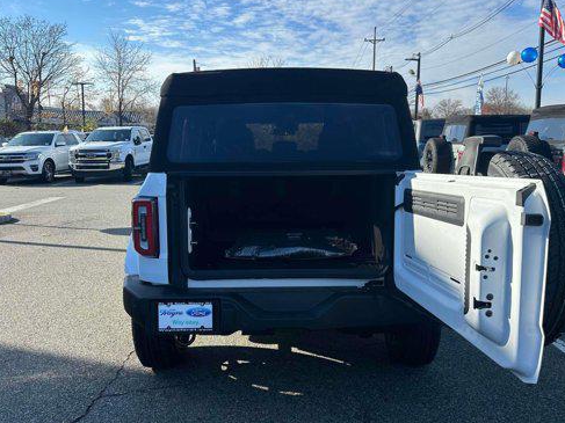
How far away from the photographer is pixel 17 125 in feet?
130

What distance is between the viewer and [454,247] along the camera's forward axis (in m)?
2.34

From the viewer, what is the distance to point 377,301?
9.54 ft

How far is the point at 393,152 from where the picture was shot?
3.38m

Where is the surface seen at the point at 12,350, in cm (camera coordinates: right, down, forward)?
(-210, 108, 403)

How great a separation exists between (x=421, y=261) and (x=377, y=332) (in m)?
0.60

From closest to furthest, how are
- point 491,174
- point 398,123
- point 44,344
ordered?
point 491,174 < point 398,123 < point 44,344

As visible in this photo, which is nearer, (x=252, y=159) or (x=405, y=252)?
(x=405, y=252)

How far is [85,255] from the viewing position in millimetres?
7293

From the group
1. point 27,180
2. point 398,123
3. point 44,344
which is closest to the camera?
point 398,123

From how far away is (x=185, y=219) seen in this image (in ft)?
10.0

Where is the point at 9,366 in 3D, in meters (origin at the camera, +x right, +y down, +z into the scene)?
(-1.96, 1.12, 3.74)

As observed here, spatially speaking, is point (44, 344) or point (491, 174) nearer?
point (491, 174)

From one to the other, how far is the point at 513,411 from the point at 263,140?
2.31m

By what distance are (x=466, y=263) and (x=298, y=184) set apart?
216 centimetres

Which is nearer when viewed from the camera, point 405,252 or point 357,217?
point 405,252

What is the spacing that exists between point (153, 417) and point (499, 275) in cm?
212

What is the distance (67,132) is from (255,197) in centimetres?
1767

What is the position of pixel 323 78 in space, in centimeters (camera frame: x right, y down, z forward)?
(27, -87, 334)

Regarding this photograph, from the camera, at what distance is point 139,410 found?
3094mm

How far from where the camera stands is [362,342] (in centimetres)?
416

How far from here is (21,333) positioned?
4.39 meters

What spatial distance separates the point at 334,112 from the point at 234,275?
1.30m
